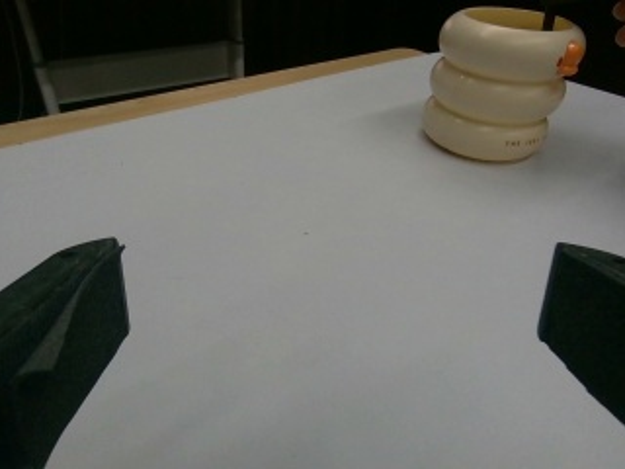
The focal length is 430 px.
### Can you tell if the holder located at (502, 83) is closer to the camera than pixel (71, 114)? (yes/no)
Yes.

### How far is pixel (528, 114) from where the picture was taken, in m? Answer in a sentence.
Along the camera's viewing axis, pixel (528, 114) is 0.322 m out.

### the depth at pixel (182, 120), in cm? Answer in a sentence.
Pixel (182, 120) lies at roughly 38.7 cm from the camera.

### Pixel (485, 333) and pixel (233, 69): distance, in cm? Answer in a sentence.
Measured point to point, pixel (485, 333) and pixel (233, 69) are 176.8 cm apart.

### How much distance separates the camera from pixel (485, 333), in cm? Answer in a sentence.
Pixel (485, 333) lies at roughly 21.4 cm from the camera.

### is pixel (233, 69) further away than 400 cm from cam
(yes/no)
No.

